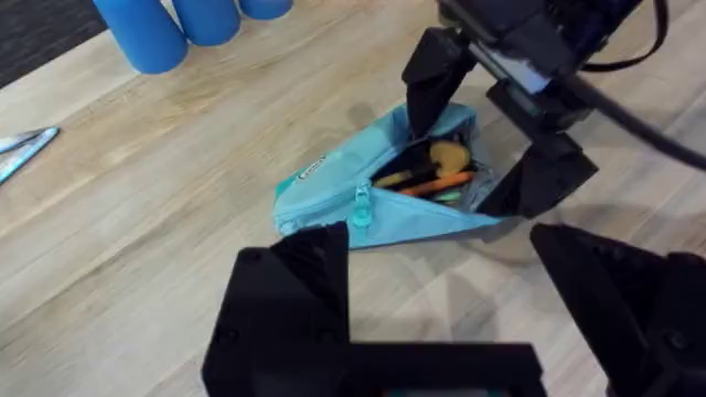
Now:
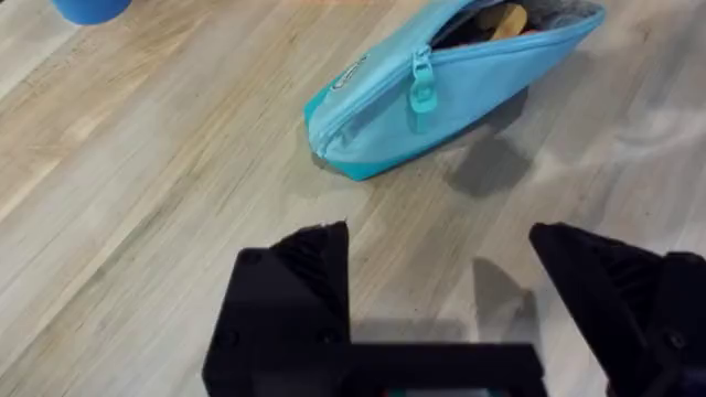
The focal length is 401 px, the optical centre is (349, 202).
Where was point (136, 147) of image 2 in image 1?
[151, 180]
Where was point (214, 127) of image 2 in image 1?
[211, 179]
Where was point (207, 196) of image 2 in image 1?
[189, 233]
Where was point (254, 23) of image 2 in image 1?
[266, 103]
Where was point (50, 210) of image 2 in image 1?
[78, 211]
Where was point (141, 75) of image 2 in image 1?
[171, 124]
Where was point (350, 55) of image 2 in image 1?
[329, 148]
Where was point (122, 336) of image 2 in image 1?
[100, 320]
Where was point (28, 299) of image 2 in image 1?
[45, 274]
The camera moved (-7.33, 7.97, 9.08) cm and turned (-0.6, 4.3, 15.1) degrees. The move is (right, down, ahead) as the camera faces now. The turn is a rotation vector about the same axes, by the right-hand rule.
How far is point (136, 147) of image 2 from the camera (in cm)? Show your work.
Same point in image 1: (151, 180)
Lens distortion: small
With the camera's turn undone = (151, 180) rotated by (0.6, -4.3, -15.1) degrees = (113, 233)
Parallax in y = 233 - 147 = 86 px
Pixels from centre = 233 - 202 = 31 px
Depth = (focal length * move down - pixels from centre * move ahead) / parallax = (401 * 7.97 - 31 * 9.08) / 86 = (3195.97 - 281.48) / 86 = 2914.49 / 86 = 33.9 cm
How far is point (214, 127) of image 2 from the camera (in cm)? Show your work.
Same point in image 1: (211, 179)
Lens distortion: small
With the camera's turn undone = (211, 179) rotated by (0.6, -4.3, -15.1) degrees = (175, 216)
Parallax in y = 216 - 127 = 89 px
Pixels from centre = 216 - 202 = 14 px
Depth = (focal length * move down - pixels from centre * move ahead) / parallax = (401 * 7.97 - 14 * 9.08) / 89 = (3195.97 - 127.12) / 89 = 3068.85 / 89 = 34.5 cm
